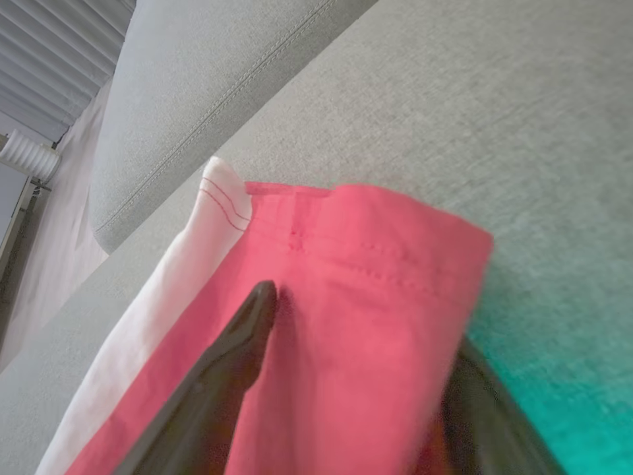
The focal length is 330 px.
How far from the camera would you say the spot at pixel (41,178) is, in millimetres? 2756
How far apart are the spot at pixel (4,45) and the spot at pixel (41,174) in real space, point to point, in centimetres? 108.8
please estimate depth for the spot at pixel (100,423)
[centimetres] 11.6
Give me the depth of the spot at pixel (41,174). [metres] 2.740
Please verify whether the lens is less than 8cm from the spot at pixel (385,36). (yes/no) no
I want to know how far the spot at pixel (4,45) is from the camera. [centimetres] 274.3
